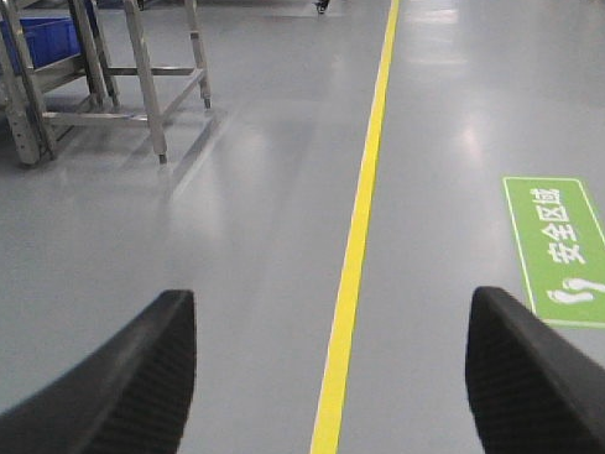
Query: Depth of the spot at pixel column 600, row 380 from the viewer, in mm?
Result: 85 mm.
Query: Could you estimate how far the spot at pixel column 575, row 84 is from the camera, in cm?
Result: 292.9 cm.
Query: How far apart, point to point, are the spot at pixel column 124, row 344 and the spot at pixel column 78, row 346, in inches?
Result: 65.2 in.
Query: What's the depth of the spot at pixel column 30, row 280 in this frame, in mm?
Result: 1888 mm.
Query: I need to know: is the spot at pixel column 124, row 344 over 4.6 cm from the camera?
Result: Yes.
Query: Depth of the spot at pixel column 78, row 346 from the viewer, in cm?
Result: 163.4 cm.
